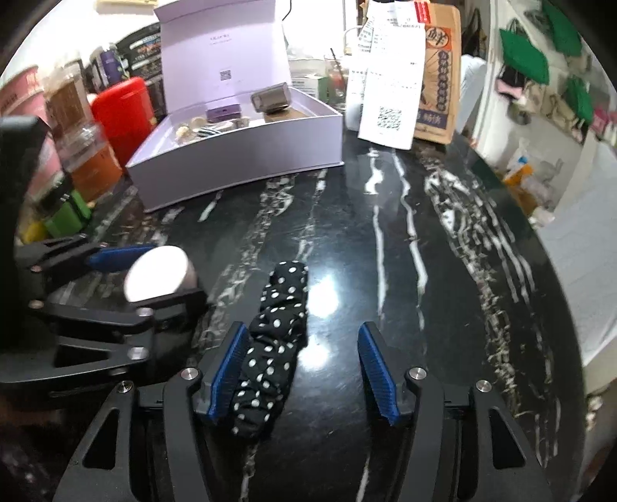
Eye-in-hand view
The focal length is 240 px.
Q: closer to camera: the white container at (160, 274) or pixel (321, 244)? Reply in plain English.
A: Of pixel (321, 244) and the white container at (160, 274), the one nearer the lens is the white container at (160, 274).
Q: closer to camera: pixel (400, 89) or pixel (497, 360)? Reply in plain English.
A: Of pixel (497, 360) and pixel (400, 89), the one nearer the lens is pixel (497, 360).
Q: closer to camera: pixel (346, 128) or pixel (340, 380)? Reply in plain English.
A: Of pixel (340, 380) and pixel (346, 128), the one nearer the lens is pixel (340, 380).
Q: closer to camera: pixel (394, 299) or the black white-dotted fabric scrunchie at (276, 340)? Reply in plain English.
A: Of the black white-dotted fabric scrunchie at (276, 340) and pixel (394, 299), the one nearer the lens is the black white-dotted fabric scrunchie at (276, 340).
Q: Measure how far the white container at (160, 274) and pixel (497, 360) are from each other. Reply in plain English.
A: Straight-line distance, the white container at (160, 274) to pixel (497, 360): 21.8 centimeters.
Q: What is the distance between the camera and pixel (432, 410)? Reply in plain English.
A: Pixel (432, 410) sits 5.4 centimeters from the camera.
